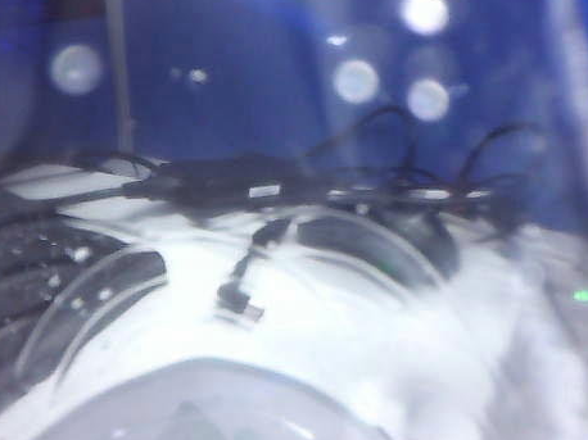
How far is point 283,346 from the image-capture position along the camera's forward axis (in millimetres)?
275

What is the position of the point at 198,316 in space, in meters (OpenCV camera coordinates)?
(-0.047, 0.048, 0.290)

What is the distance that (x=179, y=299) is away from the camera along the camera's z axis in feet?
0.990

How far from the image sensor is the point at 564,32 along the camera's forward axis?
1.646ft

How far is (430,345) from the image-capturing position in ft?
0.968

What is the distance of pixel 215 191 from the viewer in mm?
423

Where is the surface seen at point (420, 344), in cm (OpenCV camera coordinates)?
(6.3, 6.2, 29.3)

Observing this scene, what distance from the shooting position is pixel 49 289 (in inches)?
10.95

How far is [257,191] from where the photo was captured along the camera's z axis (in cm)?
43.1

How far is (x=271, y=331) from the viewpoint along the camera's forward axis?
0.930 ft

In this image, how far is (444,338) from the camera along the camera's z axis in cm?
30.5
